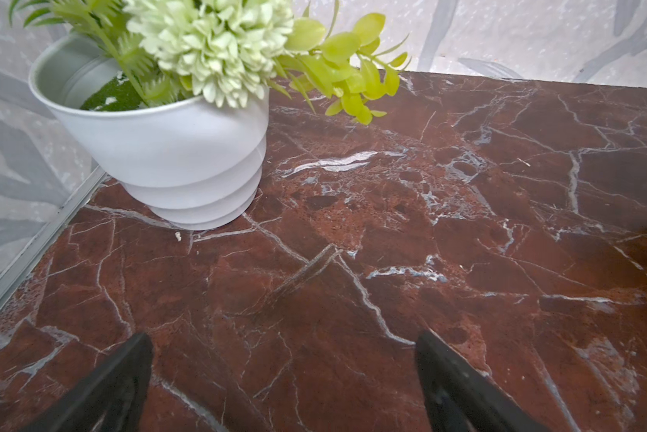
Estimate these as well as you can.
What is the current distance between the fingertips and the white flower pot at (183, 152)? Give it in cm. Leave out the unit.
9.6
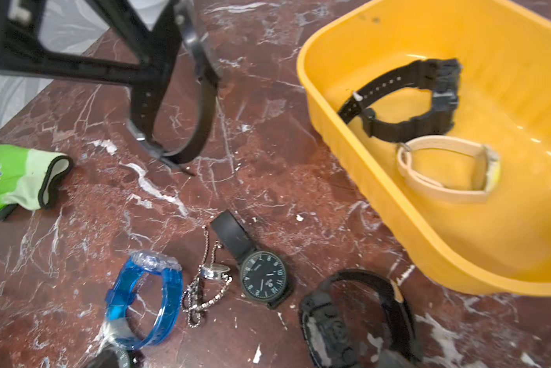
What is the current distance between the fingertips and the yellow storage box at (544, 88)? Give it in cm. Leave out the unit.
28.7
